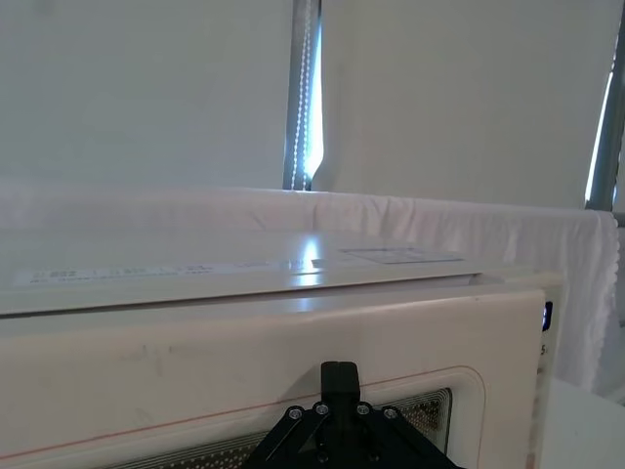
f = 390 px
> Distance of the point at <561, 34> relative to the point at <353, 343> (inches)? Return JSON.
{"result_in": 57.6}
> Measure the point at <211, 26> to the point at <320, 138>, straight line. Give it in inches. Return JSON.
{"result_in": 11.6}
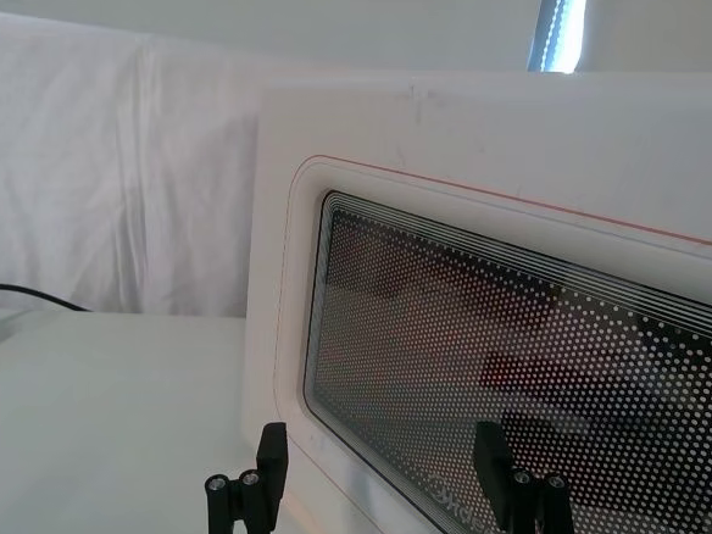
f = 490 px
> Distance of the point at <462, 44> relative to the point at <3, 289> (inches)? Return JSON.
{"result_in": 30.1}
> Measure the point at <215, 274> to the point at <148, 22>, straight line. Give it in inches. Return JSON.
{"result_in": 16.4}
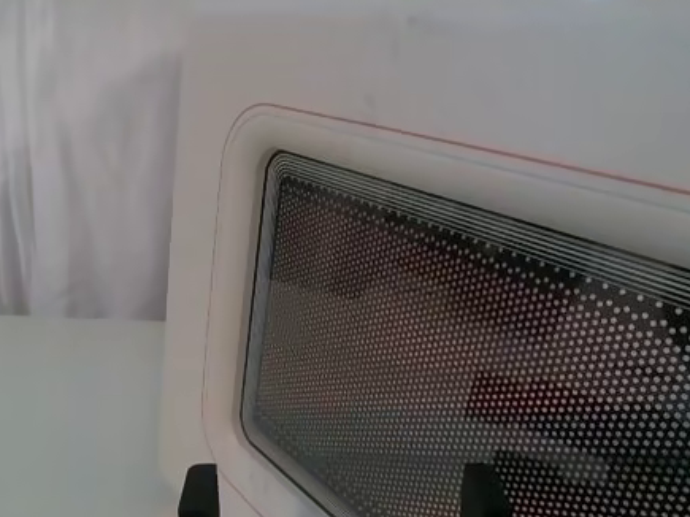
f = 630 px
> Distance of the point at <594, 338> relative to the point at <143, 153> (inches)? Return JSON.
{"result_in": 19.5}
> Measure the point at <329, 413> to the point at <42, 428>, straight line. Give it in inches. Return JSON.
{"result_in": 9.6}
